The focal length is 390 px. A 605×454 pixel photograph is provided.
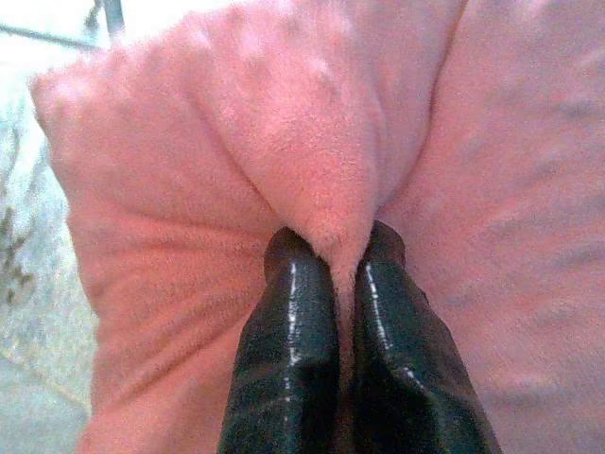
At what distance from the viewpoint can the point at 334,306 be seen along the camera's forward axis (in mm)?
67

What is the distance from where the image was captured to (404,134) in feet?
0.335

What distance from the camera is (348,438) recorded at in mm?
68

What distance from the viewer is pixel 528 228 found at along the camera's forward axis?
0.094 metres

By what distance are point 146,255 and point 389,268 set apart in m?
0.073

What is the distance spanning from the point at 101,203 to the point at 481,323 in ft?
0.364

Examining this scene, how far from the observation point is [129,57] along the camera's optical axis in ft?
0.389

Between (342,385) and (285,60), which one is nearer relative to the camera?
(342,385)

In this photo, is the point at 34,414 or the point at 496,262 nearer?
the point at 496,262

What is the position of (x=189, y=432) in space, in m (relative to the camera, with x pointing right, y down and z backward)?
(-0.026, 0.045, -0.085)

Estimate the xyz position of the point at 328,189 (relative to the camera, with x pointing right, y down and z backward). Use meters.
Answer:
(0.004, -0.008, -0.076)

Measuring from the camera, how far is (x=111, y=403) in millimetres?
100

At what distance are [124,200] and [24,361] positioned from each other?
486 millimetres

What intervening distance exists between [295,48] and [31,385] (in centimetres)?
53.1

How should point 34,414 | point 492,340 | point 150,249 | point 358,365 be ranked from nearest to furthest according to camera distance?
point 358,365 < point 492,340 < point 150,249 < point 34,414

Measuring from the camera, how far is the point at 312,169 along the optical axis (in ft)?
0.259

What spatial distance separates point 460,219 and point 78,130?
0.391ft

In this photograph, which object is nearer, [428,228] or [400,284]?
[400,284]

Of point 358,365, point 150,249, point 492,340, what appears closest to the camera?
point 358,365

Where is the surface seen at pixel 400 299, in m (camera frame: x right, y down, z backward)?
(0.015, 0.011, -0.064)

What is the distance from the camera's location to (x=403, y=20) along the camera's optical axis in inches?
4.18

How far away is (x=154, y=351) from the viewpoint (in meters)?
0.099

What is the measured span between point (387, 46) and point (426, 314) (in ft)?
0.244
